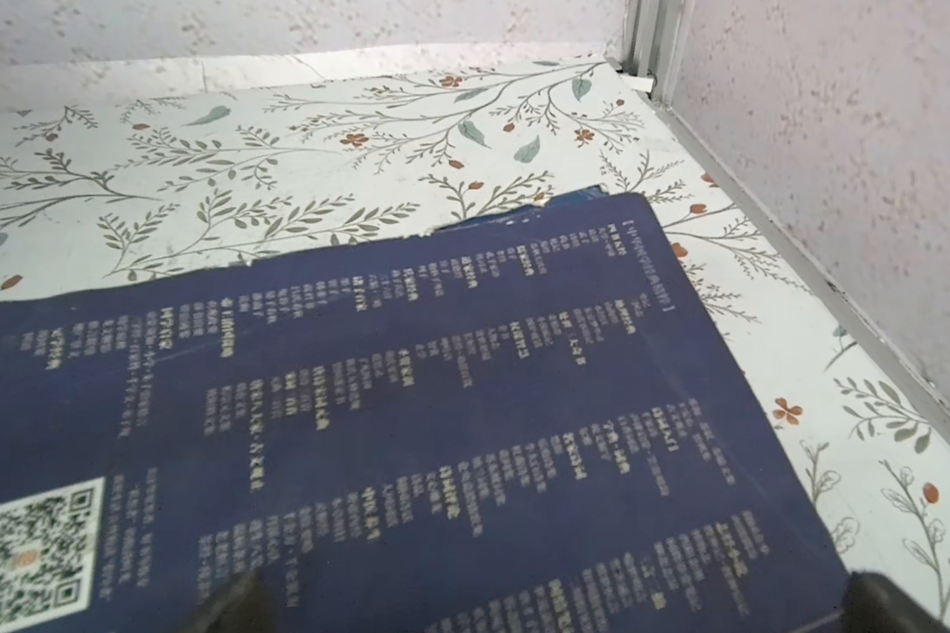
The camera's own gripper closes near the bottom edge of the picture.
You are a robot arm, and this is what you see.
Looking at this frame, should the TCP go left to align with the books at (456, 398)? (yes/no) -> yes
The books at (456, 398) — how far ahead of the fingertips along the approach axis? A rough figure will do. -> 65 mm
